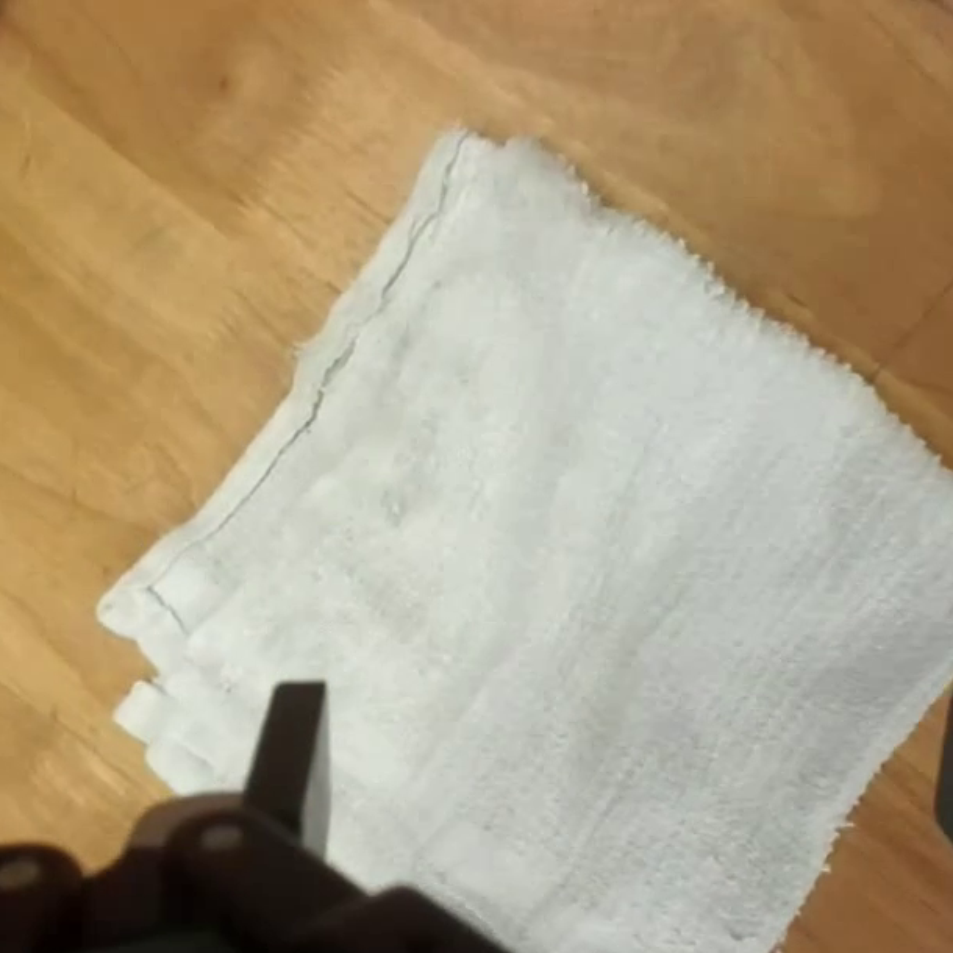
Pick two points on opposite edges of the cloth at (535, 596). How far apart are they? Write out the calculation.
Actual size ≈ 19.1 cm
Edges: (280, 408), (842, 822)
Apparent size = √((842 − 280)² + (822 − 408)²) = 698 px
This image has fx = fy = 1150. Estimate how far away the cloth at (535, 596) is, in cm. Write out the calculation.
Depth = focal length × actual size / apparent size = 1150 × 19.1 / 698 = 31.5 cm
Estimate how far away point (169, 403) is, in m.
0.337
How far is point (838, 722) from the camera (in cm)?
30.1
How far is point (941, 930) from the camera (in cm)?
31.2
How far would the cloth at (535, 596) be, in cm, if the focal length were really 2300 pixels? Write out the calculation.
Depth = focal length × actual size / apparent size = 2300 × 19.1 / 698 = 62.9 cm
